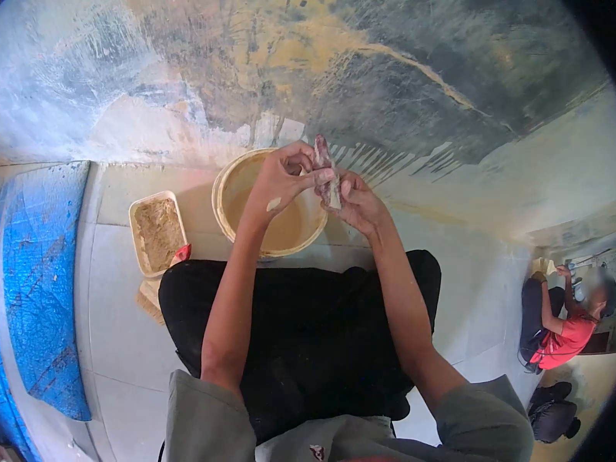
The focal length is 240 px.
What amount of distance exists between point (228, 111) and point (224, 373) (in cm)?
39.4

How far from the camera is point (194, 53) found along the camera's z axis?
21.1 centimetres

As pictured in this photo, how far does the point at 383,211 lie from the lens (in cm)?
36.4

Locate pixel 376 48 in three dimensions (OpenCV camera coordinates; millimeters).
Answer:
(88, -213, 209)

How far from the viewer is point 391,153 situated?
16.98 inches

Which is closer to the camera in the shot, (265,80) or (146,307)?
(265,80)

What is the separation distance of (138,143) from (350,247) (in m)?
0.567

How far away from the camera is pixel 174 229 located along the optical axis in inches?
18.35

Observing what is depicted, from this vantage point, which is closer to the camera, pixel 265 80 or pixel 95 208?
pixel 265 80

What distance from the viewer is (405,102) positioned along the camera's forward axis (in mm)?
291

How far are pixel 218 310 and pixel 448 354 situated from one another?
0.740 meters

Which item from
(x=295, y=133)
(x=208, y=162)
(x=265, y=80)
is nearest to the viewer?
(x=265, y=80)

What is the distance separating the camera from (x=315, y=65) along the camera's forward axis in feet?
0.808

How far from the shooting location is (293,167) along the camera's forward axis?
1.126ft

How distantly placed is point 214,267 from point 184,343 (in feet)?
0.479

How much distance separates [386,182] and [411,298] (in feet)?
1.180

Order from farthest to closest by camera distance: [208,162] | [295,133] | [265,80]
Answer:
1. [208,162]
2. [295,133]
3. [265,80]

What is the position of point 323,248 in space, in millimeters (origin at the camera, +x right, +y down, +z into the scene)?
(39, 42, 583)

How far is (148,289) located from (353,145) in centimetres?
50.7

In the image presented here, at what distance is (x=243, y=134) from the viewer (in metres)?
0.398

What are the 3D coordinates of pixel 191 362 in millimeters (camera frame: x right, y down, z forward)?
(-197, 231, 330)

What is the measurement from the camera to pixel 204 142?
1.368 ft

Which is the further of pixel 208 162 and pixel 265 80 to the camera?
pixel 208 162
